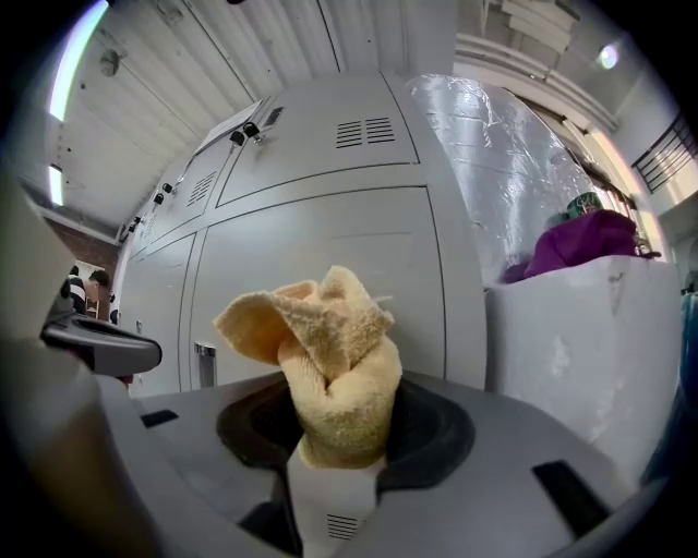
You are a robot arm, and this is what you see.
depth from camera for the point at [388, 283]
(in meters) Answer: Close to 0.114 m.
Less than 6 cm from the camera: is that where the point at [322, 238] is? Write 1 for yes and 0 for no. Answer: 0
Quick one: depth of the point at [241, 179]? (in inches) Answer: About 7.1 in from the camera.
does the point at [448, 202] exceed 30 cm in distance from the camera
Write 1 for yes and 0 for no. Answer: 0
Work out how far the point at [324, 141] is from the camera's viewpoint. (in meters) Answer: Roughly 0.163 m.
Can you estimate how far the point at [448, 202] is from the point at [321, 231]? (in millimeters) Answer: My estimate is 110 mm.
